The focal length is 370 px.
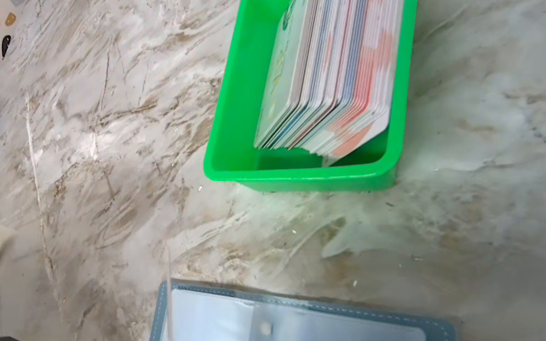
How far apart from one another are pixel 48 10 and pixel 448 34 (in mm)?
545

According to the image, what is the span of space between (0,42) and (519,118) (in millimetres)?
769

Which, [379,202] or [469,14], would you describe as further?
[469,14]

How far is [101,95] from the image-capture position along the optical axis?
363 millimetres

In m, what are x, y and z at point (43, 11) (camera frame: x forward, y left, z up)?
(0.534, 0.356, 0.235)

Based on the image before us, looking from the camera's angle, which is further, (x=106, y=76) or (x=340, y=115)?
(x=106, y=76)

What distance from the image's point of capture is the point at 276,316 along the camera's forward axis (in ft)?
0.645

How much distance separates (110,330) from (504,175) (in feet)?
0.785

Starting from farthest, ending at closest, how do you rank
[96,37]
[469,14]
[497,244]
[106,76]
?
[96,37] > [106,76] > [469,14] > [497,244]

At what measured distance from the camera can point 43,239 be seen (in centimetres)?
31.9

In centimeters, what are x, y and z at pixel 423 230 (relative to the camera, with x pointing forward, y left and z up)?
(18.9, -6.4, -2.7)

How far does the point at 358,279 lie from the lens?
191mm

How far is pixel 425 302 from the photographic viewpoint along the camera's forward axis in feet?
0.579

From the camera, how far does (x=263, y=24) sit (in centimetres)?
25.9

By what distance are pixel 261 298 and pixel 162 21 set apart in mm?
270

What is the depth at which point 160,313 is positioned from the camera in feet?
0.742

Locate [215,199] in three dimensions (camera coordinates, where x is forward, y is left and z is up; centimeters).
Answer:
(24.7, 4.0, -1.8)

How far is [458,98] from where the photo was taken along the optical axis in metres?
0.209

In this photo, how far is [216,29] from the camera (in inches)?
12.37

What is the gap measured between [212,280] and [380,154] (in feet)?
0.370

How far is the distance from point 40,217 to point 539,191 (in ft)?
1.235

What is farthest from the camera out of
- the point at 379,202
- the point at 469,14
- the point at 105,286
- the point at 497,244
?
the point at 105,286

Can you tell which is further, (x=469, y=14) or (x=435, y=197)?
(x=469, y=14)
